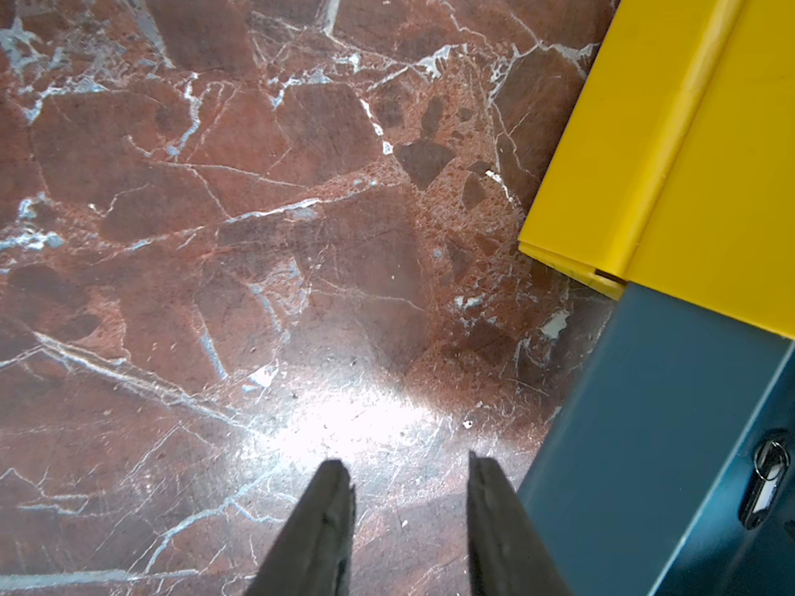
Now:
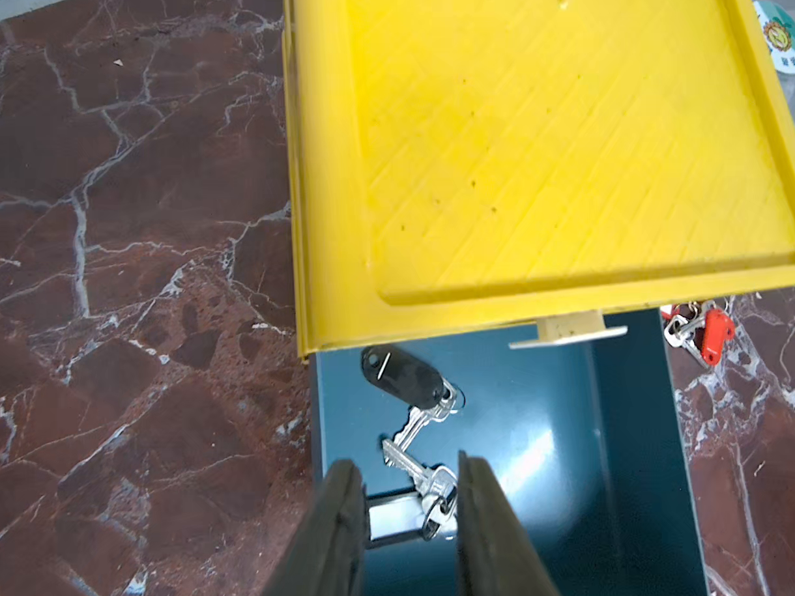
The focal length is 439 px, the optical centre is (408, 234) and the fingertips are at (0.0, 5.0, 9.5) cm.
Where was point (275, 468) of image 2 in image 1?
[436, 336]
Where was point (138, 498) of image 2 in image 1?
[299, 289]
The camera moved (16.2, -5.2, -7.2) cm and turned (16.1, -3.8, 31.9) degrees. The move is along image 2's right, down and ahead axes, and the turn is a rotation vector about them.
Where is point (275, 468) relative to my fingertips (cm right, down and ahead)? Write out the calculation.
In image 1: (436, 336)
Lens distortion: small
Corrected for the turn = (436, 336) rotated by (-16.1, 3.8, -31.9) degrees = (560, 430)
Disparity in x = 560 − 275 = 285 px
Pixels from centre = 560 − 408 = 152 px
Depth = (focal length × move right − pixels from centre × move ahead) ÷ disparity = (439 × 16.2 − 152 × (-7.2)) ÷ 285 = (7111.8 − (-1094.4)) ÷ 285 = 8206.2 ÷ 285 = 28.8 cm
Right of the camera ≈ -8.7 cm
Down from the camera ≈ 14.4 cm
Offset = (right, down, depth) − fingertips = (-8.7, 14.4, 28.8) − (0.0, 5.0, 9.5) = (-8.7, 9.4, 19.3) cm
Between the fingers? no
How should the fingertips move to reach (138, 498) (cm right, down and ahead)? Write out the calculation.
In image 1: (299, 289)
Lens distortion: small
Corrected for the turn = (299, 289) rotated by (-16.1, 3.8, -31.9) degrees = (404, 462)
Disparity in x = 404 − 138 = 266 px
Pixels from centre = 404 − 408 = -4 px
Depth = (focal length × move right − pixels from centre × move ahead) ÷ disparity = (439 × 16.2 − (-4) × (-7.2)) ÷ 266 = (7111.8 − 28.8) ÷ 266 = 7083 ÷ 266 = 26.6 cm
Right of the camera ≈ -16.4 cm
Down from the camera ≈ 15.1 cm
Offset = (right, down, depth) − fingertips = (-16.4, 15.1, 26.6) − (0.0, 5.0, 9.5) = (-16.4, 10.1, 17.1) cm
Between the fingers? no
